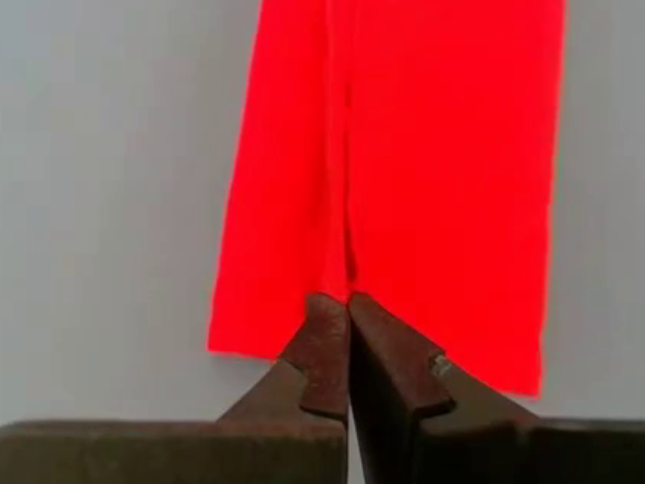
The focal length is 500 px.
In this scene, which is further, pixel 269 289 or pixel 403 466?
pixel 269 289

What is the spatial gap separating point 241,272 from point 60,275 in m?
0.069

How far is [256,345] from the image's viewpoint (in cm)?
17.8

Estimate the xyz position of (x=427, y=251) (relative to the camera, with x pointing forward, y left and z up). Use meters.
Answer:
(0.188, -0.039, -0.003)

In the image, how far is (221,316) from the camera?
0.594 ft

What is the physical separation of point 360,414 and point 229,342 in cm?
9.8

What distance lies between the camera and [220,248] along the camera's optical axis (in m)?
0.188

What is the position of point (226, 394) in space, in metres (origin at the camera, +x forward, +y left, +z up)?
(0.177, 0.035, -0.055)

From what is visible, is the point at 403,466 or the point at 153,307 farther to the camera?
the point at 153,307

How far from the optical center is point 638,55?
225mm

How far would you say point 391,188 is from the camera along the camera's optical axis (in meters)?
0.190

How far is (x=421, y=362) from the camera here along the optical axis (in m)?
0.074

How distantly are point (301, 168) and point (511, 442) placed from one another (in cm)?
16.0

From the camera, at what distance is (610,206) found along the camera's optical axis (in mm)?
206

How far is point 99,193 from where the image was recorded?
191 mm

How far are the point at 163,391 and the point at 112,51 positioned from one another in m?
0.143

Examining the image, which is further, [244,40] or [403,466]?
[244,40]

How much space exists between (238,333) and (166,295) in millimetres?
31

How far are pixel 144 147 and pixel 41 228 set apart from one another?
1.99 inches

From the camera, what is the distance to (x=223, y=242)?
0.188 m

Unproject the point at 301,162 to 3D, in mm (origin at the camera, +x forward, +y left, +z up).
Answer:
(192, 9, 31)
